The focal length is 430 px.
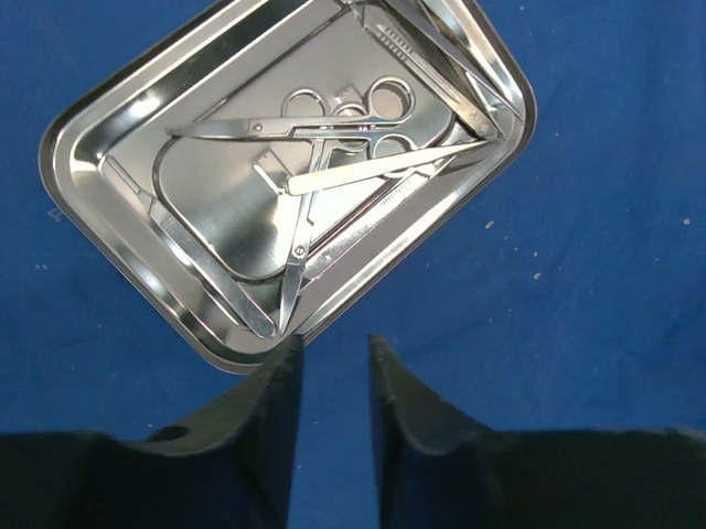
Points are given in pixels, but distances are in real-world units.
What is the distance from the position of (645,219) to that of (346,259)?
0.685 feet

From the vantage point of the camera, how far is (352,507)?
25.4 cm

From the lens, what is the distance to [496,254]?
26.9 centimetres

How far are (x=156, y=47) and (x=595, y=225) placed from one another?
281mm

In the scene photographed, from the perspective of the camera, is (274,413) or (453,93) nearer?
(274,413)

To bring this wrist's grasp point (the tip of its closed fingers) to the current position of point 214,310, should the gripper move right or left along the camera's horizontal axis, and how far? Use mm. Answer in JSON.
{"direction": "left", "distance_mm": 69}

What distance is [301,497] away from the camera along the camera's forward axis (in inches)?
9.73

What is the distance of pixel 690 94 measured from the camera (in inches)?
11.52

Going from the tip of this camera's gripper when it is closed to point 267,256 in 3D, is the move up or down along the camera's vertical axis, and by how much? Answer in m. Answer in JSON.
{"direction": "up", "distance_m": 0.031}

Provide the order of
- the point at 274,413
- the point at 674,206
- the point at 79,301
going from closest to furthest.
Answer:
1. the point at 274,413
2. the point at 79,301
3. the point at 674,206

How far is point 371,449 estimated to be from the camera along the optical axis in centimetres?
25.5

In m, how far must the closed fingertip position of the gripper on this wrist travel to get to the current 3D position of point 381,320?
0.107

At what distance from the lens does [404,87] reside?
0.249 metres

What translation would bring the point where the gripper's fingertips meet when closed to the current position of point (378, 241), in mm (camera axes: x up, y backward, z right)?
(40, -102, 19)

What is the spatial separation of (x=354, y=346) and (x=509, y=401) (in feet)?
0.355

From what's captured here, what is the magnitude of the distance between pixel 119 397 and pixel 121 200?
4.04 inches

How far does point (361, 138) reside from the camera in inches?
9.64

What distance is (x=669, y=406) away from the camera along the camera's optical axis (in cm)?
28.6

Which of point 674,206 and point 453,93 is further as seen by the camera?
point 674,206

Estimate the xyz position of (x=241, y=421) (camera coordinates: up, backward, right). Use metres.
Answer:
(-0.028, -0.077, -0.022)

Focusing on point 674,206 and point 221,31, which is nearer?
point 221,31

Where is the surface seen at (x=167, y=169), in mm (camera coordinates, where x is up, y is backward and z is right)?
(52, -222, -101)

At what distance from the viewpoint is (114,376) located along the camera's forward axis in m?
0.222

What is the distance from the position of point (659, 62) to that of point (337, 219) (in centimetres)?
24.6

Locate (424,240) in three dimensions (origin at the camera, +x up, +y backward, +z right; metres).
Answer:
(0.016, -0.258, 0.038)

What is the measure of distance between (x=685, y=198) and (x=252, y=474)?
342 mm

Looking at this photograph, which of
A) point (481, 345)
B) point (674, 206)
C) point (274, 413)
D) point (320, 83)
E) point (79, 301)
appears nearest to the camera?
point (274, 413)
